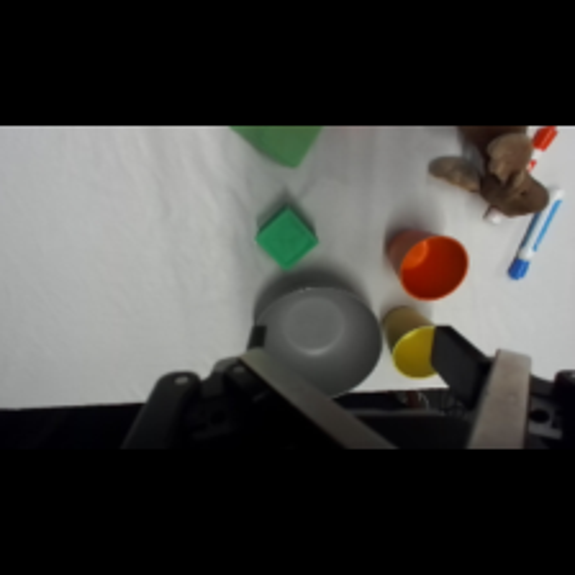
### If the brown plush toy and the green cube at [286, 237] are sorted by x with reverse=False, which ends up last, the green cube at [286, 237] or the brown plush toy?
the brown plush toy

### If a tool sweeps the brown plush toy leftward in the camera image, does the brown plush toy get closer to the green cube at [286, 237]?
yes

